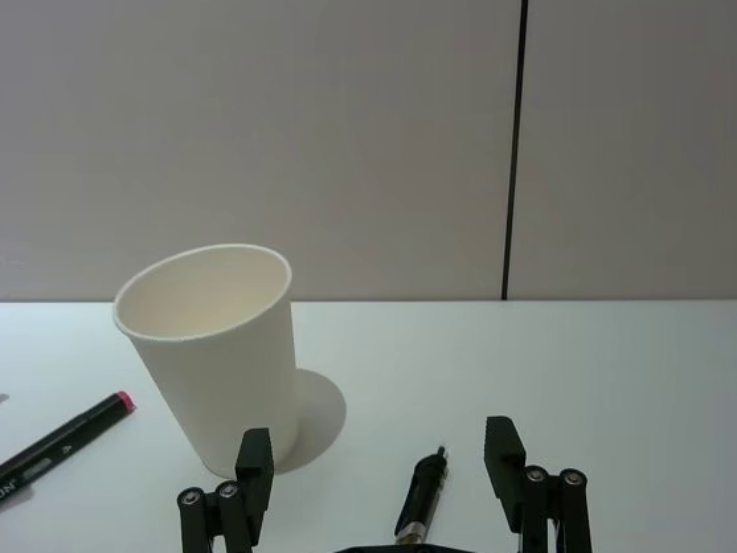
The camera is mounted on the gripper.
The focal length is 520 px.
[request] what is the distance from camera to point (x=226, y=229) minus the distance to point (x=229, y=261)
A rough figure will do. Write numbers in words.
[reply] Ten centimetres
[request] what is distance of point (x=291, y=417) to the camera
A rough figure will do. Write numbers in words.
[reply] Thirty-two centimetres
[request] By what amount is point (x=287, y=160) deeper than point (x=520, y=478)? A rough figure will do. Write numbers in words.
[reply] Twenty-four centimetres
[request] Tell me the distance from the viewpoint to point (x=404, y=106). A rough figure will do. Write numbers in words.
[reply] Thirty-six centimetres
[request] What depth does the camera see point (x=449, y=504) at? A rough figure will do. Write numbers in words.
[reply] Twenty-nine centimetres
